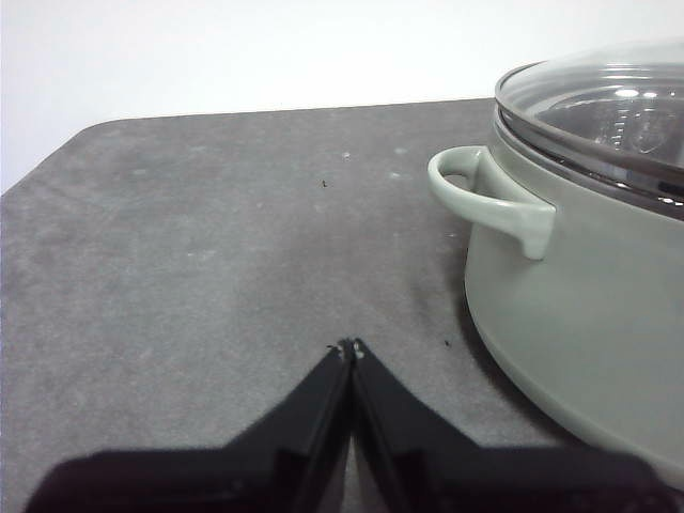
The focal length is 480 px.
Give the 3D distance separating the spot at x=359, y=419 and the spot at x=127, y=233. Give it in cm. 39.2 cm
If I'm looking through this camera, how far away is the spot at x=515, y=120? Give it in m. Maybe 0.215 m.
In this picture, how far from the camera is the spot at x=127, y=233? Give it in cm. Looks like 43.7 cm.
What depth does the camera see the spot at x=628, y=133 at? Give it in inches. About 12.1 in.
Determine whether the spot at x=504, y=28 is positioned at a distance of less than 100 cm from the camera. Yes
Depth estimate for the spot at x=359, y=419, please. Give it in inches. I'd estimate 4.1 in.
